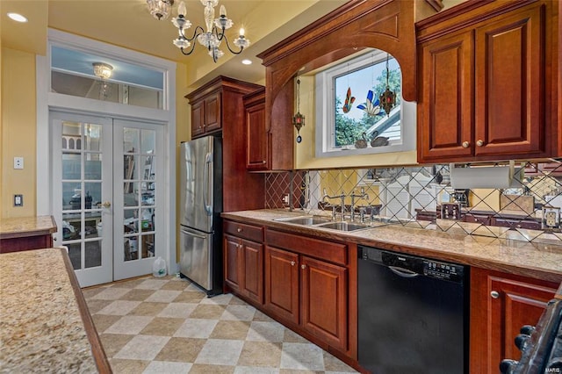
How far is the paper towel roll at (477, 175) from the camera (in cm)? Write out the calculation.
Edges: (449, 177), (512, 176)
Physical size ≈ 37.1 cm
Apparent size = √((512 − 449)² + (177 − 176)²) = 63 px
Focal length ≈ 290 px
Distance = focal length × physical size / apparent size = 290 × 37.1 / 63 = 170.8 cm
